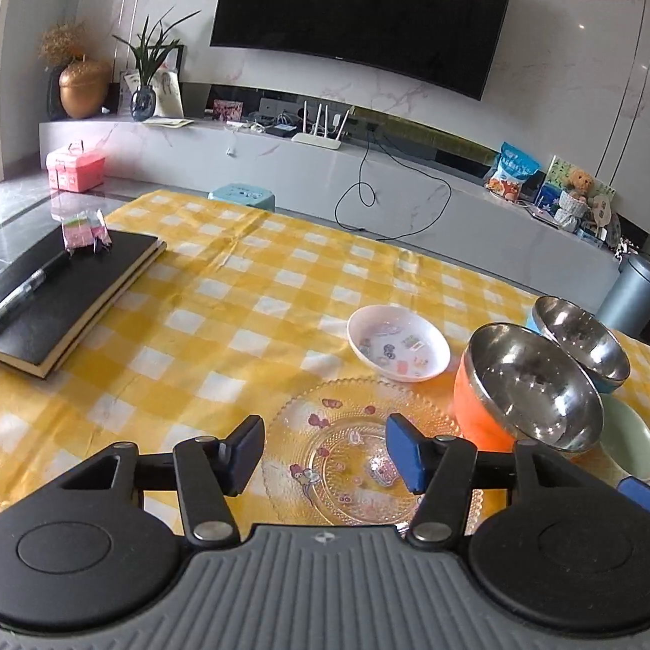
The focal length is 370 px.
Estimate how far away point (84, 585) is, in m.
0.039
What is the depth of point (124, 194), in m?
1.447
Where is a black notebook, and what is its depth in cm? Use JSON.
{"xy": [57, 295], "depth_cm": 26.3}
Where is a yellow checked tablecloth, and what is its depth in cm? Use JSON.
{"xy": [222, 325], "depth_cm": 31.4}
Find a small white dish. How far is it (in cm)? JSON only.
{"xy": [397, 343], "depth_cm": 34.2}
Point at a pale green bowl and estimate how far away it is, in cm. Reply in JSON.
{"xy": [632, 440], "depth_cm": 24.9}
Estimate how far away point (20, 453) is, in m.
0.176
